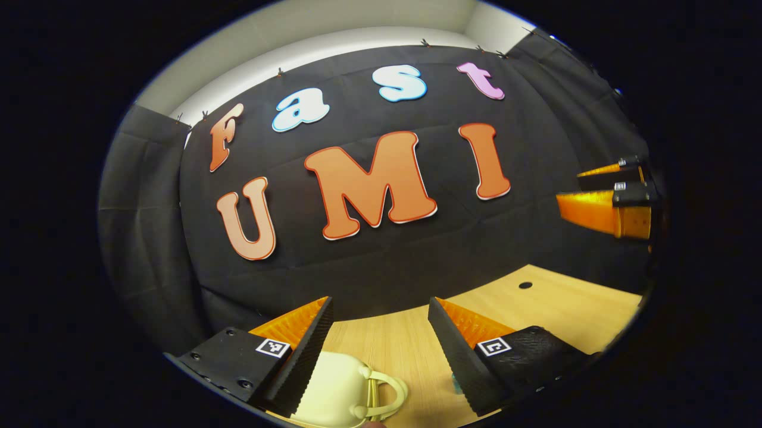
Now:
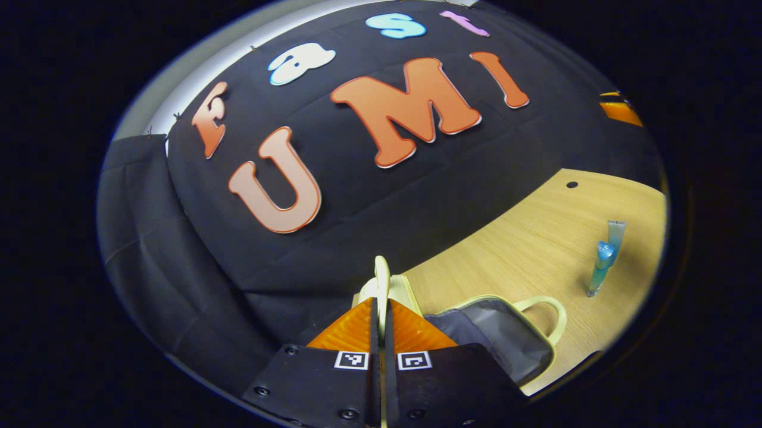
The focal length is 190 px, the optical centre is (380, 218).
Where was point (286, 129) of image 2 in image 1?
[264, 180]
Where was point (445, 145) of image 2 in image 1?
[390, 231]
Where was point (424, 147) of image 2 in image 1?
[368, 229]
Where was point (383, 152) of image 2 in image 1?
[330, 226]
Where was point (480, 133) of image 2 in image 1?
[433, 224]
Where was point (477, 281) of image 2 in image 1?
[379, 349]
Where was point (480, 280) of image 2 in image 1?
[382, 349]
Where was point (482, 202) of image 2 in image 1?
[416, 286]
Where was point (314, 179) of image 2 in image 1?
[273, 229]
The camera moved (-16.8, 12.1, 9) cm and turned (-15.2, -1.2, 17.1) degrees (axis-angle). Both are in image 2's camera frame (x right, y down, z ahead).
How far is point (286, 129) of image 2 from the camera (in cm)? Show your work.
Same point in image 1: (264, 180)
Lens distortion: too large to triangulate
Estimated depth ≈ 47.8 cm
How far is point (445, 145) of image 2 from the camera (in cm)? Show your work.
Same point in image 1: (390, 231)
Lens distortion: too large to triangulate
Estimated depth ≈ 52.5 cm
